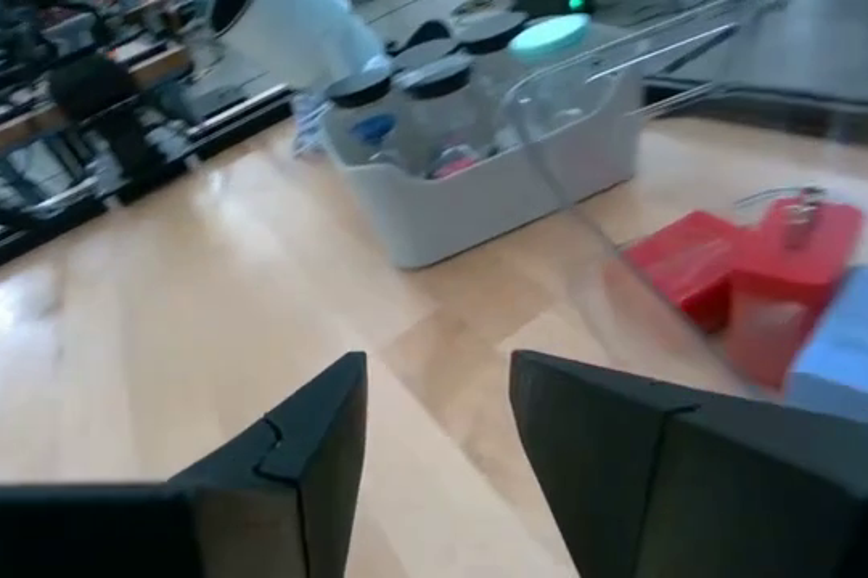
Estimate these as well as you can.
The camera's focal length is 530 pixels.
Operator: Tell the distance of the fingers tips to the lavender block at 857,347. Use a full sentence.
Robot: The gap from the gripper tips to the lavender block at 857,347 is around 0.135 metres.
